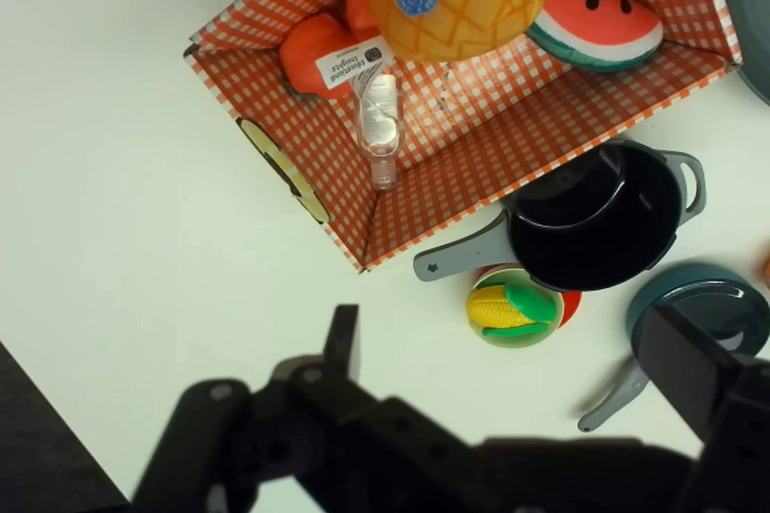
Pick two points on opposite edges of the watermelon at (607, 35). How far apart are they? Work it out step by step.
Actual size ≈ 7.8 cm
Endpoints: (527, 35), (662, 35)
Size in the image = 662 - 527 = 135 px
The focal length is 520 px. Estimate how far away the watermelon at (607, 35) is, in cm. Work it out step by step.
Depth = focal length · actual size / size in the image = 520 · 7.8 / 135 = 30.0 cm
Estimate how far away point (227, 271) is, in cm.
49.6
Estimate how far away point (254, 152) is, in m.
0.437
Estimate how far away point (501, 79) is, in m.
0.390
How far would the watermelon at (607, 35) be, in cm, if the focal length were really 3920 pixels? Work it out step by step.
Depth = focal length · actual size / size in the image = 3920 · 7.8 / 135 = 226.5 cm
